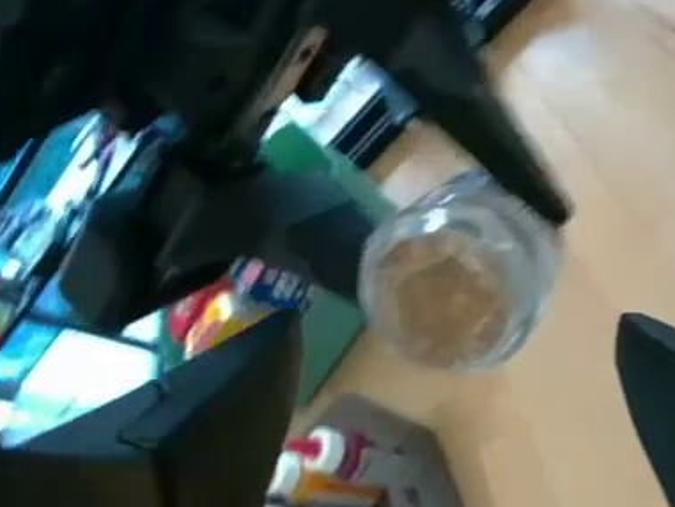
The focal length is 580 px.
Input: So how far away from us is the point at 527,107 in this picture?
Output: Along the camera's viewing axis, the point at 527,107 is 51 centimeters out.
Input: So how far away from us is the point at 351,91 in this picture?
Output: Along the camera's viewing axis, the point at 351,91 is 74 centimeters out.
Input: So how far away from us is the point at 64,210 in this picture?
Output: Along the camera's viewing axis, the point at 64,210 is 225 centimeters out.
